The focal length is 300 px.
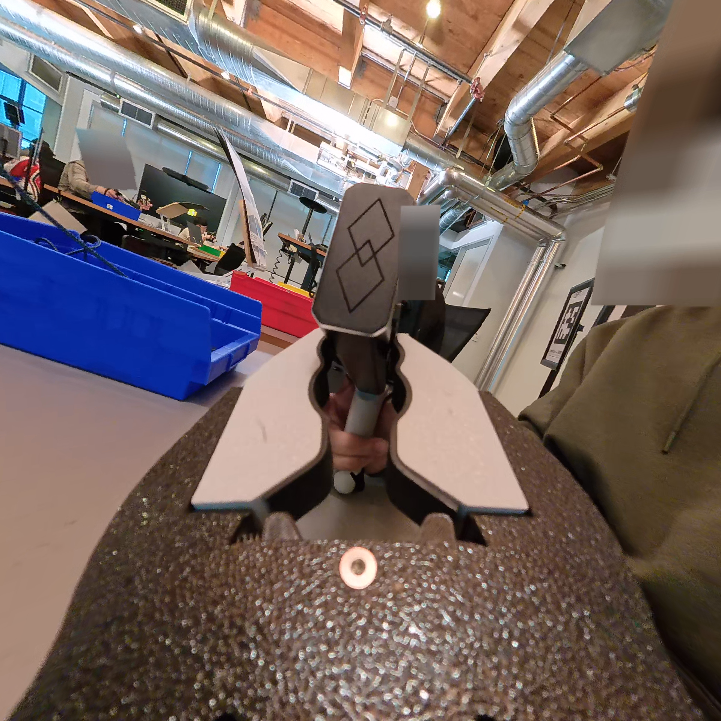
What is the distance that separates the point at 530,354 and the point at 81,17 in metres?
7.646

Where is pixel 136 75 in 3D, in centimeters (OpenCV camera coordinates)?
(-337.6, -428.5, 455.1)

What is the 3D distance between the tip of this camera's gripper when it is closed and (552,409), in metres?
0.355

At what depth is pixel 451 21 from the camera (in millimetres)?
2644

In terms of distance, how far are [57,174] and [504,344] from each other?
5.085 metres

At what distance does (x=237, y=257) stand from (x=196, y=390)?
4336 mm

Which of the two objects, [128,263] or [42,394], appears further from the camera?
[128,263]

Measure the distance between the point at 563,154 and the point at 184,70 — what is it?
18.083 feet

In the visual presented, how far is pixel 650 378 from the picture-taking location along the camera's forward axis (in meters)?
0.296

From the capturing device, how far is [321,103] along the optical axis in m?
3.117

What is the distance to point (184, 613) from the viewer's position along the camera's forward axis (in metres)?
0.044

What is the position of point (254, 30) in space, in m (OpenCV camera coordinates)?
(-1.165, -3.641, 3.335)

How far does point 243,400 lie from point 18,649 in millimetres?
128

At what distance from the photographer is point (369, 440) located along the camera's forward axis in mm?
249

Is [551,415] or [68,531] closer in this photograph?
[68,531]

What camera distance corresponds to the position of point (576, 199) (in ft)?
11.146

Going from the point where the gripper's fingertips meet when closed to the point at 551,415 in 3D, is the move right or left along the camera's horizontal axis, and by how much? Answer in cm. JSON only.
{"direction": "right", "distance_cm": 24.4}

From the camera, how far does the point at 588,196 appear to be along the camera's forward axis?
3.261m

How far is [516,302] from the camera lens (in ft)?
12.639

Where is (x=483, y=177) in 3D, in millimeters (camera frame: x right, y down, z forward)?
(1516, -2250, 3718)

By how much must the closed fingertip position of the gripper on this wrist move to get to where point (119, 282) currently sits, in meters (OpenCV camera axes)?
(-0.211, -0.058, 0.123)

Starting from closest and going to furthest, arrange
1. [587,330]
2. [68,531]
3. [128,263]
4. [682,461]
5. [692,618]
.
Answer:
1. [68,531]
2. [692,618]
3. [682,461]
4. [128,263]
5. [587,330]

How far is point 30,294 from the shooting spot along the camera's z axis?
26.6 cm

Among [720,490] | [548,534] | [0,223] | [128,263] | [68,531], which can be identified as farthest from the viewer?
[128,263]

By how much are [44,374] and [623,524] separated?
1.681 ft

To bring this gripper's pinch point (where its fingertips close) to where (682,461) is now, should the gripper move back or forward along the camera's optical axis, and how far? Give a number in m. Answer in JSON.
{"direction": "forward", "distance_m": 0.100}
